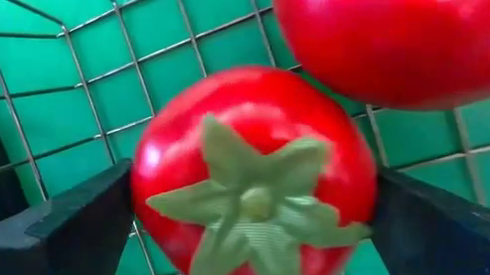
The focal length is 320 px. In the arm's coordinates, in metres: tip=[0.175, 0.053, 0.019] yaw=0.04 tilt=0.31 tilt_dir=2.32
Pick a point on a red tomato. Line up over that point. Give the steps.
Red tomato: at (255, 173)
Going straight down, the gripper lands at: (247, 172)
Error right in the image ≈ 0.005 m
Error up in the image ≈ 0.009 m
Image right, in the arm's axes = (cos(yaw), sin(yaw)) = (cos(0.04), sin(0.04)) = (0.999, 0.040)
Image up, in the arm's axes = (-sin(yaw), cos(yaw)) = (-0.040, 0.999)
Move = error right × image right + error up × image up = 0.005 × (0.999, 0.040) + 0.009 × (-0.040, 0.999) = (0.005, 0.009) m
Goal = tip + move = (0.175, 0.053) + (0.005, 0.009) = (0.180, 0.062) m
Length of the move = √(0.005² + 0.009²) = 0.010 m
Already lined up (within 0.02 m)? 0.010 < 0.02, so yes
